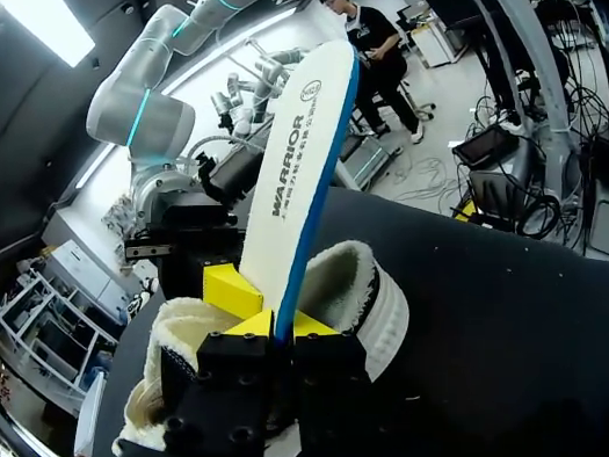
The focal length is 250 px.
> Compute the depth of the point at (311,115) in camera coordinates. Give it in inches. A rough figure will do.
The camera is 4 inches from the point at (311,115).
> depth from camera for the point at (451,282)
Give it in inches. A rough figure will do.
Maybe 5 inches.
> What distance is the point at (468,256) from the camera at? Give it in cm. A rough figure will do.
Depth: 14 centimetres.
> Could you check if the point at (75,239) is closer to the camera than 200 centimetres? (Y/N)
N
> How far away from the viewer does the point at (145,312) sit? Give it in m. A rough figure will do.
Its depth is about 0.54 metres.
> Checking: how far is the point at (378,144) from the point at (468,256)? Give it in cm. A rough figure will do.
It's about 175 centimetres.
